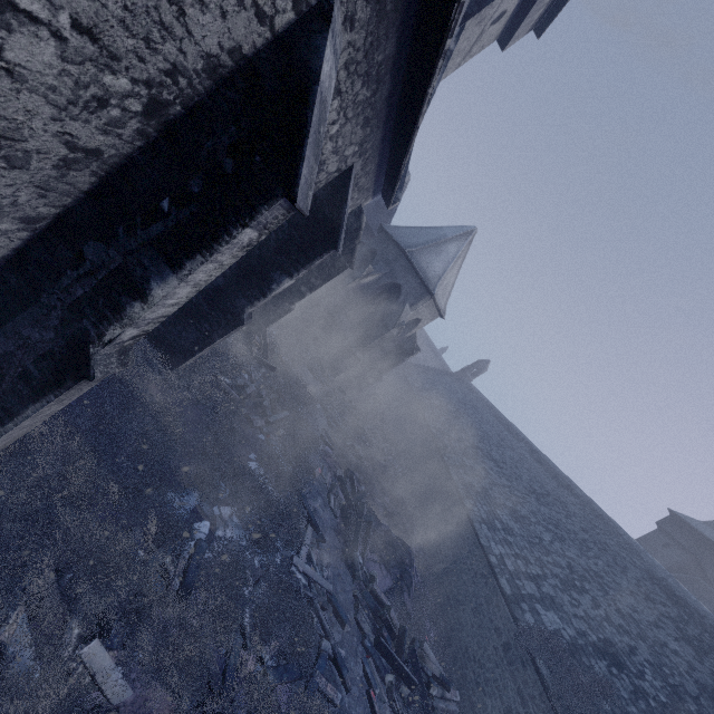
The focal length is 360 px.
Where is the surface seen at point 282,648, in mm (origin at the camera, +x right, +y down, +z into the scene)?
(-1296, 5095, 6234)

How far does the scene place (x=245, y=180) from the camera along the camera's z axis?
2994 mm

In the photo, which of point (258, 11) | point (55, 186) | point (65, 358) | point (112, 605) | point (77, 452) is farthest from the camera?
point (77, 452)

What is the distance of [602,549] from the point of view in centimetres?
1727

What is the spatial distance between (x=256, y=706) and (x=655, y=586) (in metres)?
18.4

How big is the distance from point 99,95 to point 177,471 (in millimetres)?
5886

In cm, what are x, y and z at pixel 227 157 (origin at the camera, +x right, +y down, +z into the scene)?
(-108, -165, 296)

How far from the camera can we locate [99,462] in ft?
17.0

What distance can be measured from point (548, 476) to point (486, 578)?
1275cm

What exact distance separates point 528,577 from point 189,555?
550 inches

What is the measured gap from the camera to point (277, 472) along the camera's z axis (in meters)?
9.18

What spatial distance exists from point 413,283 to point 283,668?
1707 centimetres

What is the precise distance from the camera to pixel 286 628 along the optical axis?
249 inches

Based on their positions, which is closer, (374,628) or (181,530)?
(181,530)

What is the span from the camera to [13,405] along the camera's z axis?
3.43 m

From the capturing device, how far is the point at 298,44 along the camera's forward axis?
2770 millimetres

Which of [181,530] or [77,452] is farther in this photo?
[181,530]

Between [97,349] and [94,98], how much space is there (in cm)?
202

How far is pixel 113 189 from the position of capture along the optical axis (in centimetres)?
302

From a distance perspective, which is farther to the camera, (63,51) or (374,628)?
(374,628)

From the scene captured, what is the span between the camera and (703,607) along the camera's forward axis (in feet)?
48.5

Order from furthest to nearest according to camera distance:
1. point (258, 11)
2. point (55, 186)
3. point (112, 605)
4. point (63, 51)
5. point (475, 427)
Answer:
point (475, 427) > point (112, 605) > point (55, 186) > point (258, 11) > point (63, 51)

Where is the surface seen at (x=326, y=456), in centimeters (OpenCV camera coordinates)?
(-115, 374, 1336)
